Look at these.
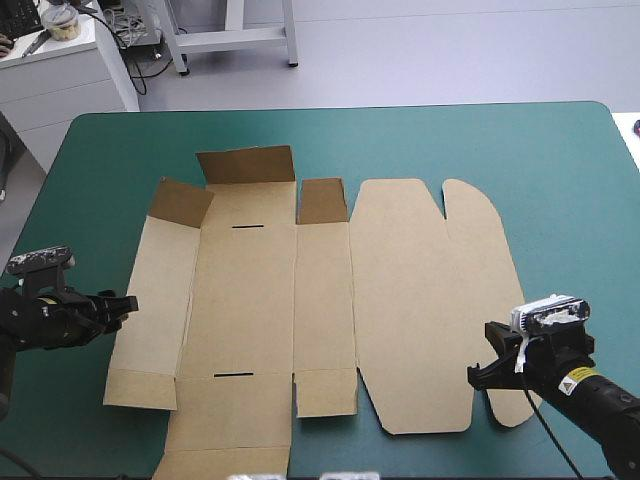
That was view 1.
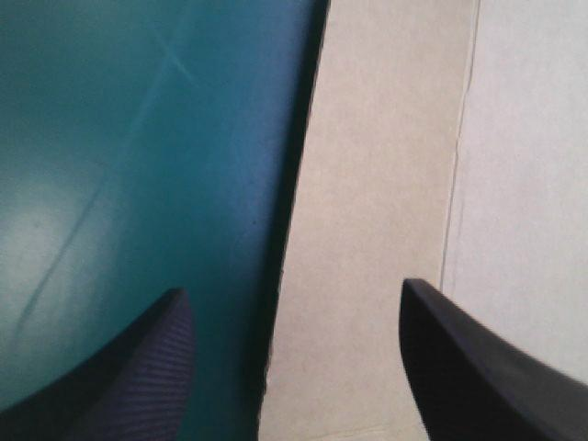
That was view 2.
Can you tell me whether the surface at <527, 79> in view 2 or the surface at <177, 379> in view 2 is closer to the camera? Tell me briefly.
the surface at <177, 379> in view 2
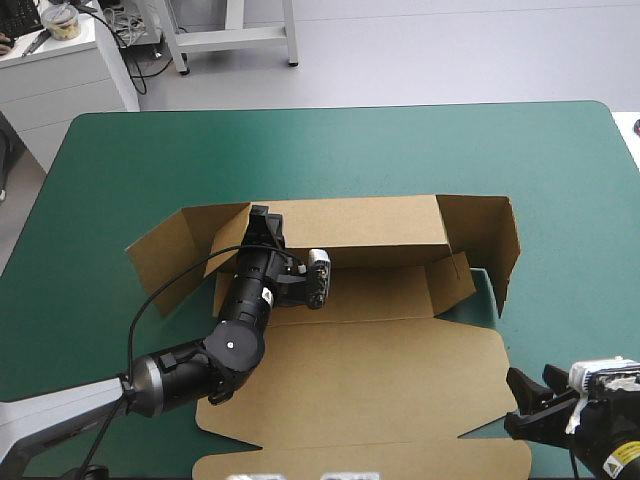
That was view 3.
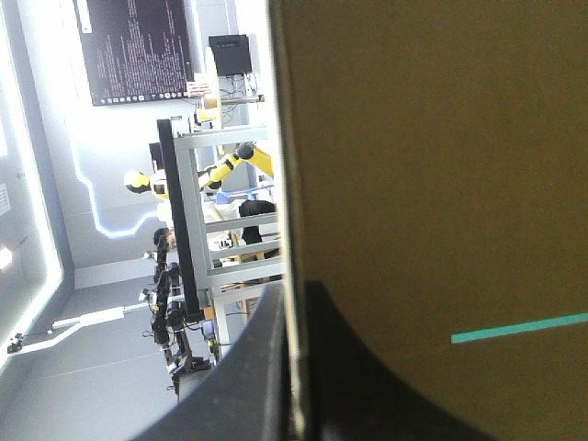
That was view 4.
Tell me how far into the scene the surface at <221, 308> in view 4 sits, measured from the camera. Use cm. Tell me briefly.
I'd say 219.2 cm.
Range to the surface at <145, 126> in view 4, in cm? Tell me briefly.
About 511.9 cm from the camera.
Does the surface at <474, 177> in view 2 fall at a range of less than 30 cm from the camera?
yep
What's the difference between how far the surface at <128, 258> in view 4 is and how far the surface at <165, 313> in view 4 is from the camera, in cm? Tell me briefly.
About 316.2 cm further away.
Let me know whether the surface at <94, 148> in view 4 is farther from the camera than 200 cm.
yep
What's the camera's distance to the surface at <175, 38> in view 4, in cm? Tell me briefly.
Its depth is about 497.3 cm.
